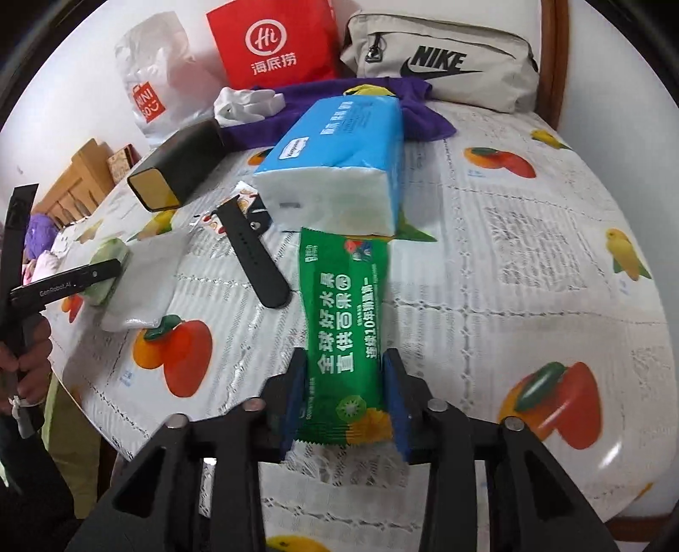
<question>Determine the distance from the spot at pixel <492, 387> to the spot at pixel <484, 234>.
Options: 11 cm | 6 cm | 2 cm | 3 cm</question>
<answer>11 cm</answer>
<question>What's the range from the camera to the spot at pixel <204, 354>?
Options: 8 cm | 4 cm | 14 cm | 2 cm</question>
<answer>14 cm</answer>
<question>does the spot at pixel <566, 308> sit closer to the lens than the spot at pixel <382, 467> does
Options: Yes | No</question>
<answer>No</answer>
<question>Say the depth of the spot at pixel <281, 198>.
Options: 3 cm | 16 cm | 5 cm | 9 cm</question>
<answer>16 cm</answer>
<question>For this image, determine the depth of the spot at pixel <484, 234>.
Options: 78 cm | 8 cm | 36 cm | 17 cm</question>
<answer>17 cm</answer>
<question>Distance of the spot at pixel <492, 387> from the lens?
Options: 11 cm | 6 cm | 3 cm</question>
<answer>11 cm</answer>
